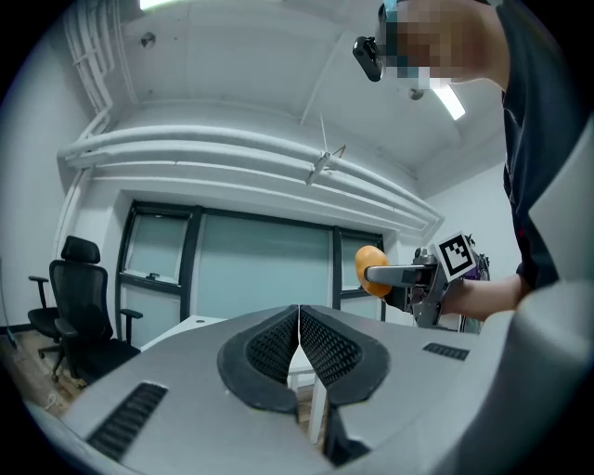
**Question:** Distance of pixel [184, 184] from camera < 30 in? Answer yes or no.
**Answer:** no

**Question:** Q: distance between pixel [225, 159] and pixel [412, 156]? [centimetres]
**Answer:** 330.3 cm

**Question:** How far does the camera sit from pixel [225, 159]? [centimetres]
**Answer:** 100.3 cm

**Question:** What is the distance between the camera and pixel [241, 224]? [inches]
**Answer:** 61.9 in

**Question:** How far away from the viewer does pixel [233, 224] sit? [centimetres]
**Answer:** 153.6 cm

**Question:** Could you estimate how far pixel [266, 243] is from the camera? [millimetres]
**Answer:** 1620 mm

